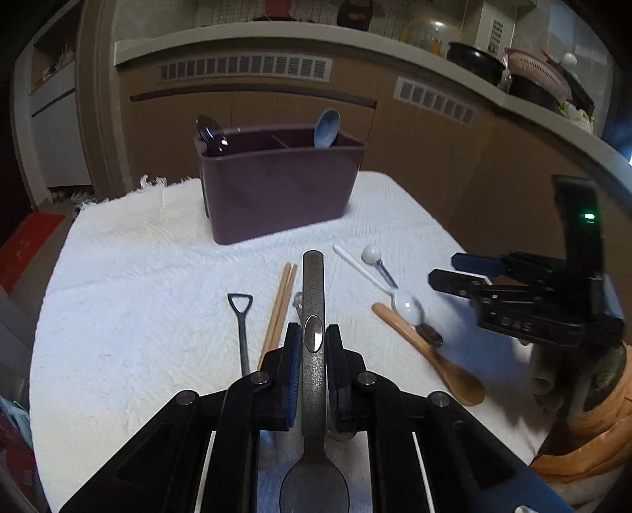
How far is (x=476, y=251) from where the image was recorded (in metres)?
0.736

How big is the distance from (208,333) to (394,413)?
6.75 inches

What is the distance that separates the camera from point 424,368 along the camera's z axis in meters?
0.193

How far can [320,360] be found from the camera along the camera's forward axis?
0.352 ft

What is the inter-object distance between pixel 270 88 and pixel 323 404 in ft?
2.556

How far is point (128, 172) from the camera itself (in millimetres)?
759

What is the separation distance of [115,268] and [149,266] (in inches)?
1.83

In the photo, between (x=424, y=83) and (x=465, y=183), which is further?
(x=465, y=183)

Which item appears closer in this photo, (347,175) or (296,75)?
(347,175)

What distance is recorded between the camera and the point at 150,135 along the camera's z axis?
666 mm

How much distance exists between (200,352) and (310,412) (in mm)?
121

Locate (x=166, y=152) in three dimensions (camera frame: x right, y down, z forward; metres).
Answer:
(-0.565, -0.445, 0.724)

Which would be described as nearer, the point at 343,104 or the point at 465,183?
the point at 343,104

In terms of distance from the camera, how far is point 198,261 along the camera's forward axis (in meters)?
0.236

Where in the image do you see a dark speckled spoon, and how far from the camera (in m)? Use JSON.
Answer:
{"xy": [313, 315], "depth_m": 0.123}

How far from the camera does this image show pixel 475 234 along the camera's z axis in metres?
0.733

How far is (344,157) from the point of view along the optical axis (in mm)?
250

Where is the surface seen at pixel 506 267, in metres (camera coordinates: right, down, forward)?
(0.173, -0.001, 0.169)
